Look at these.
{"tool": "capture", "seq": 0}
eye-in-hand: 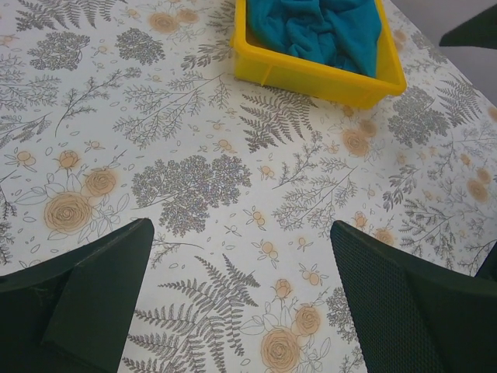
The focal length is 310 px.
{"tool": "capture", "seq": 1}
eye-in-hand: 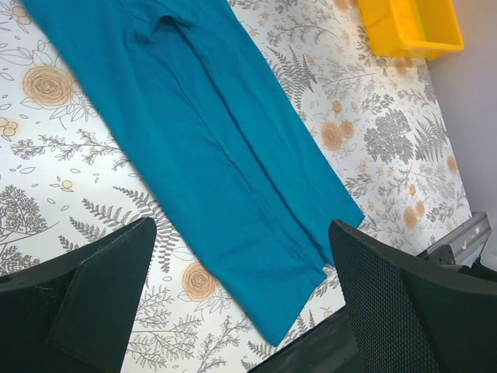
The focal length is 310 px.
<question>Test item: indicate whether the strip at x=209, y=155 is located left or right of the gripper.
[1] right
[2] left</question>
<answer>[2]</answer>
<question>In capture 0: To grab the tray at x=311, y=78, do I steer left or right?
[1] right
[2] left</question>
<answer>[1]</answer>
